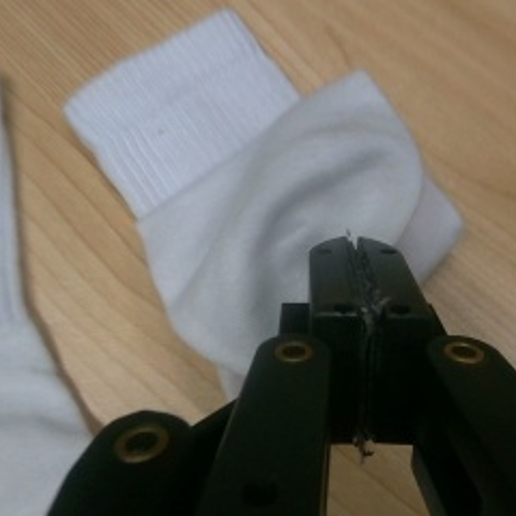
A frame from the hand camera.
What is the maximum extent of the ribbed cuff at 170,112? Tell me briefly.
About 6.6 centimeters.
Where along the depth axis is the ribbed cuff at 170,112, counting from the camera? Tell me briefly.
It's about 15.6 centimeters away.
